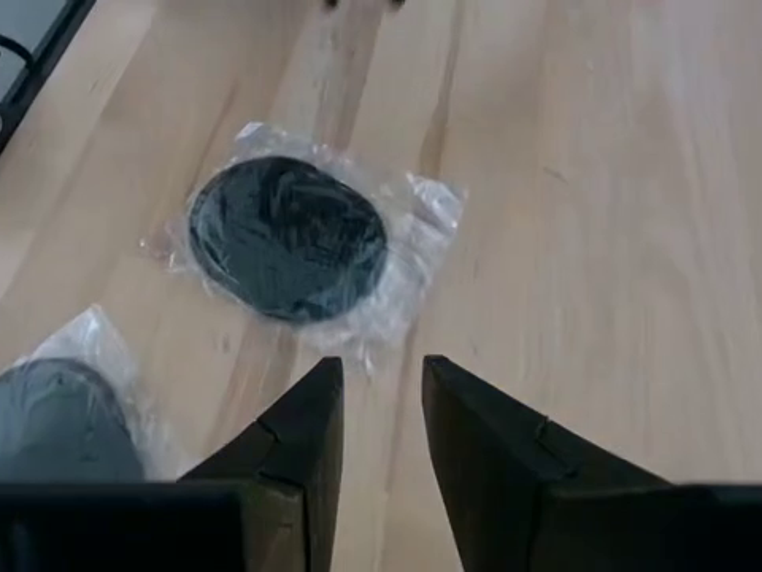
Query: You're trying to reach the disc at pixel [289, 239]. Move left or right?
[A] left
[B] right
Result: A
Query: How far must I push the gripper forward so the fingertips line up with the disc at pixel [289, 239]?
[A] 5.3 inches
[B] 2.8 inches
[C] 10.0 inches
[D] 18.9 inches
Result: A
